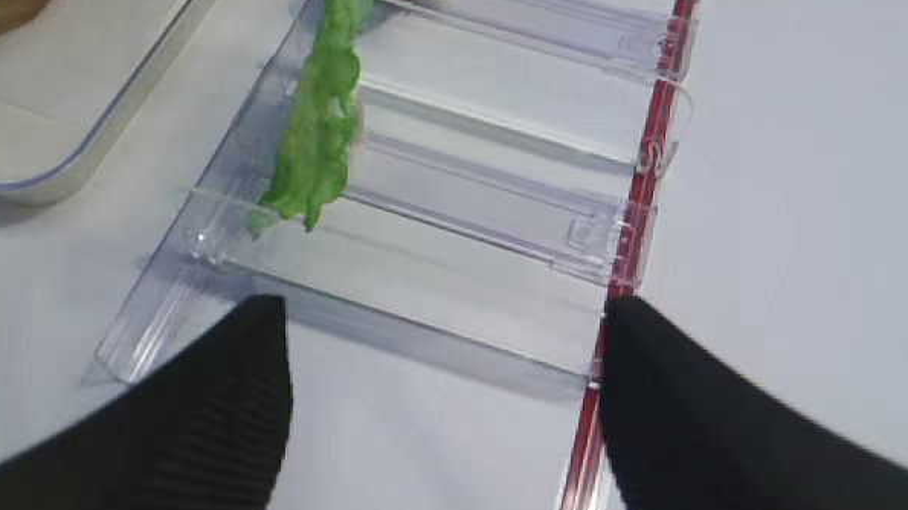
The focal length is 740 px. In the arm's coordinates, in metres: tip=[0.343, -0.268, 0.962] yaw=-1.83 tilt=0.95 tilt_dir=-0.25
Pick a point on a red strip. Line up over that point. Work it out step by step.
Red strip: at (631, 280)
Going straight down, the gripper lands at: (446, 505)
Offset right in the image ≈ 0.075 m
Offset up in the image ≈ 0.087 m
Image right, in the arm's axes = (cos(yaw), sin(yaw)) = (cos(-1.83), sin(-1.83)) = (-0.256, -0.967)
Image up, in the arm's axes = (-sin(yaw), cos(yaw)) = (0.967, -0.256)
Move = offset right · image right + offset up · image up = 0.075 · (-0.256, -0.967) + 0.087 · (0.967, -0.256) = (0.065, -0.095) m
Target = tip + move = (0.343, -0.268) + (0.065, -0.095) = (0.408, -0.363) m
Length of the move = √(0.065² + (-0.095)²) = 0.115 m
Lined up to begin with (within 0.02 m)? 0.115 ≥ 0.02, so no
